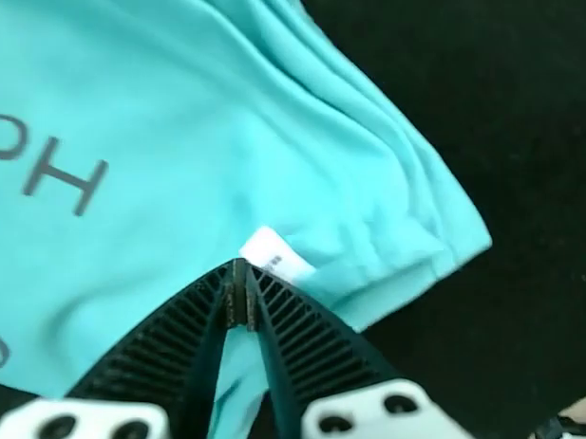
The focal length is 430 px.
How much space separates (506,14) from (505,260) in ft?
0.301

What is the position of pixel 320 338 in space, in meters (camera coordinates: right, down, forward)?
(0.006, 0.027, 0.098)

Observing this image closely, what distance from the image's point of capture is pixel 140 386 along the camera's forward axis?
0.084m

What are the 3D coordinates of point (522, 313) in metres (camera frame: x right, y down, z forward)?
(0.092, 0.037, 0.172)

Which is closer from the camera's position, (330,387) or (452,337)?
(330,387)

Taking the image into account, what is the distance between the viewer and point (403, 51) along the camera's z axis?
6.33 inches

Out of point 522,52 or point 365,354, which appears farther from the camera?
point 522,52

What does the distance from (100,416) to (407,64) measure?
148 millimetres

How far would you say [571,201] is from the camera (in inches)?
6.44

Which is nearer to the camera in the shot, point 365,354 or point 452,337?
point 365,354

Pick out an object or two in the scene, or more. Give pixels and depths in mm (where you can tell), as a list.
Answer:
- small white label [275,256]
- teal shirt [179,135]: 155 mm

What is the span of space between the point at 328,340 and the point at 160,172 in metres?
0.094

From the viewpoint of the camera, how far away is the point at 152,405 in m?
0.080

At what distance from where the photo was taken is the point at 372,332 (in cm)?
17.9

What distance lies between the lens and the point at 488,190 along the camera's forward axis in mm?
166

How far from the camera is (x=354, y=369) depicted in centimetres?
9.0

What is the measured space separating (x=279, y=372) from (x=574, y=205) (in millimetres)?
137

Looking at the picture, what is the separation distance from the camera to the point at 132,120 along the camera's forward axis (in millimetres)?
155
